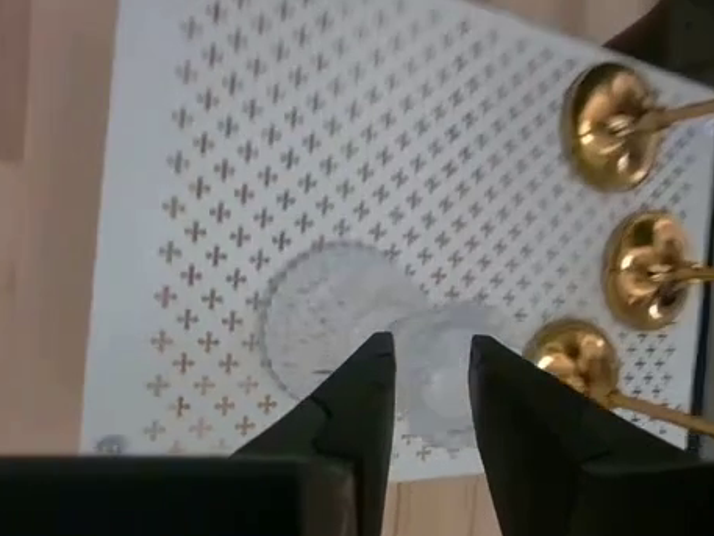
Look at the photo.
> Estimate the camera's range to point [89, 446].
170mm.
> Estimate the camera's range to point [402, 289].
209mm.
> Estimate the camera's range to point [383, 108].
201mm.
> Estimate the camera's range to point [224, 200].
181mm.
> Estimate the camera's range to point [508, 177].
225mm.
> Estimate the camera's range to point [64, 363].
284mm.
